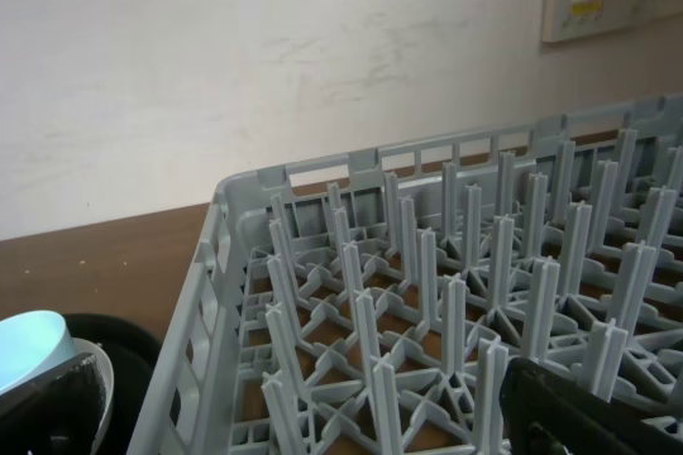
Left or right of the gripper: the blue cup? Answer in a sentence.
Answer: Horizontally, the blue cup is offset from the gripper to the left.
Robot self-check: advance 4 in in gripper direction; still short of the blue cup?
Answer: yes
